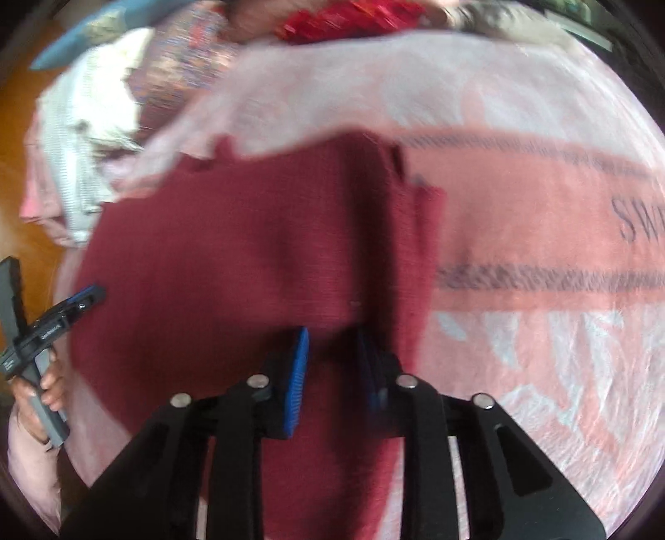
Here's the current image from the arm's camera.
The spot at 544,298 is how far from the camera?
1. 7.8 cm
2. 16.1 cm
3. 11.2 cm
3
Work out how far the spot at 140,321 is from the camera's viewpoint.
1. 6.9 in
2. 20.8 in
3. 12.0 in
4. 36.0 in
1
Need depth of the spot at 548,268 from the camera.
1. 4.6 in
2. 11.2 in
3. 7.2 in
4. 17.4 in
1
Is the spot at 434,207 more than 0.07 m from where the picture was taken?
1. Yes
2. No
1
